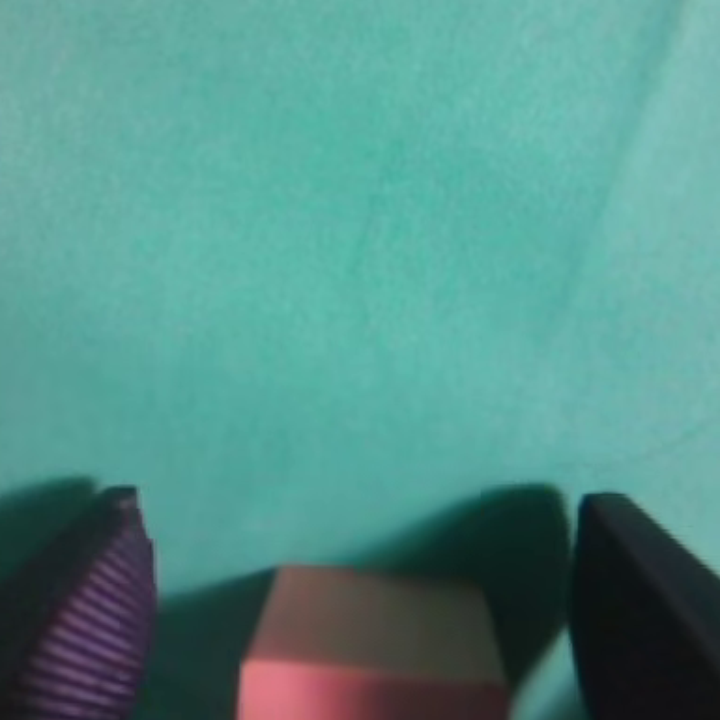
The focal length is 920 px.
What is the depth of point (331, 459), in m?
0.133
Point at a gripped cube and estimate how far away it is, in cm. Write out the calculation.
Position in the image: (371, 668)
Endpoints: (244, 663), (502, 663)
Apparent size = 502 - 244 = 258 px
Actual size: about 3.0 cm
Distance = focal length * actual size / apparent size = 920 * 3.0 / 258 = 10.7 cm
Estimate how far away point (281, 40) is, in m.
0.130
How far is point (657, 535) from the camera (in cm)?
10.2
